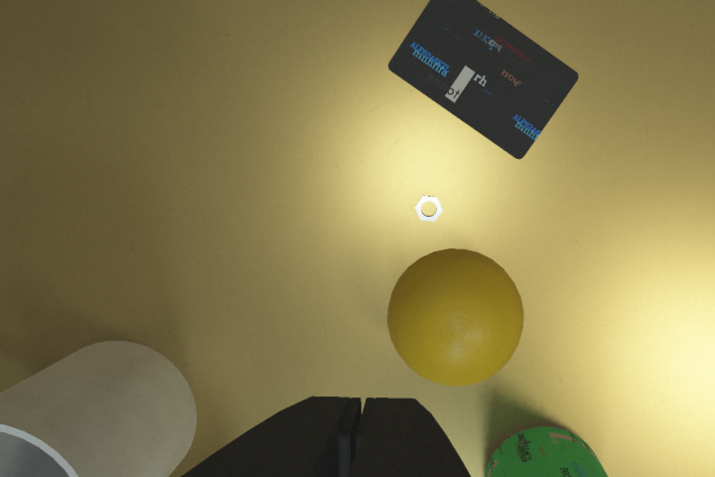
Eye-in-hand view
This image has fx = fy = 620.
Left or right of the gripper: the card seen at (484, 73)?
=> right
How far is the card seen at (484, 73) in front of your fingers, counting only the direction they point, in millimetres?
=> 228 mm
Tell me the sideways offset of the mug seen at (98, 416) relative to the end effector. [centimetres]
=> left: 13.4 cm
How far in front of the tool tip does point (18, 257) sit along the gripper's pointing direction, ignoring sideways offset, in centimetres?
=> 22.2 cm
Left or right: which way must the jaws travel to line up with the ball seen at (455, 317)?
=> right
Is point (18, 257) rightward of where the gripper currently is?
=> no
